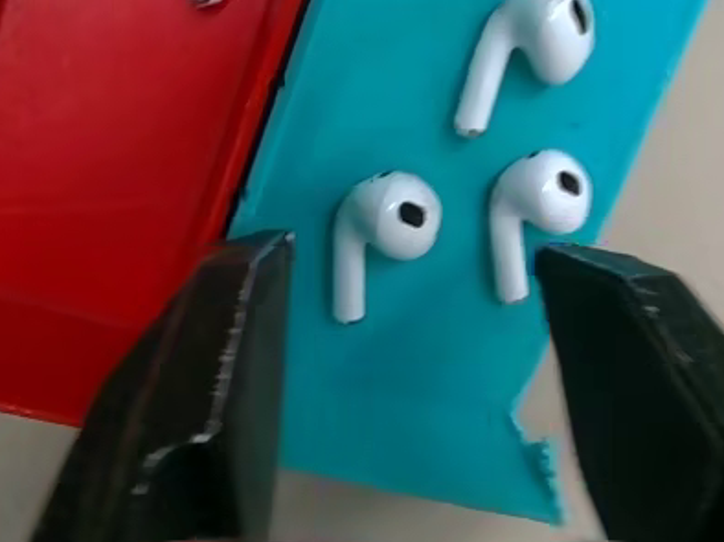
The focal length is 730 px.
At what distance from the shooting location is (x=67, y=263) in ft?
0.405

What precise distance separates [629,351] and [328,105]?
0.067 meters

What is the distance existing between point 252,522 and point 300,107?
0.073 meters

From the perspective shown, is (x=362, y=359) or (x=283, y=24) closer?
(x=283, y=24)

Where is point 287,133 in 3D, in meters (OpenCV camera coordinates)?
(-0.013, -0.023, 0.122)

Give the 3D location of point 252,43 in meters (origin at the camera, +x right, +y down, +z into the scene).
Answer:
(-0.018, -0.037, 0.117)

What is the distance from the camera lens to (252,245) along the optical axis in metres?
0.103

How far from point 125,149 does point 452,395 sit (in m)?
0.077

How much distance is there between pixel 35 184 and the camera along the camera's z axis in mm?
118

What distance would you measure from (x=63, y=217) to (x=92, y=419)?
0.211 feet

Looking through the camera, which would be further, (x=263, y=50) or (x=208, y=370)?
(x=263, y=50)

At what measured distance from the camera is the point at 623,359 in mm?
78

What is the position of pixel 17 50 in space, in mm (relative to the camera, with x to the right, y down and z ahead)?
(-53, -34, 110)

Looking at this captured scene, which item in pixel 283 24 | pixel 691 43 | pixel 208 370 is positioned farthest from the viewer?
pixel 691 43

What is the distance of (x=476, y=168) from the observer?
0.131 metres

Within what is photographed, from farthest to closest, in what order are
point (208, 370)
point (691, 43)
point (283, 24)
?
point (691, 43) > point (283, 24) > point (208, 370)

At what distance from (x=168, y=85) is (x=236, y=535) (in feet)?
0.251

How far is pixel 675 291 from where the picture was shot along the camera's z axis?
0.259 feet

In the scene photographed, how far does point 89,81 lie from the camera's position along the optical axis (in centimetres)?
11.3

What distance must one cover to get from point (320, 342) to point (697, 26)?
0.093 m

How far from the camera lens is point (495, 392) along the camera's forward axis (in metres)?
0.147

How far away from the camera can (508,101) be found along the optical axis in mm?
128

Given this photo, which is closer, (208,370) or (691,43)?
(208,370)
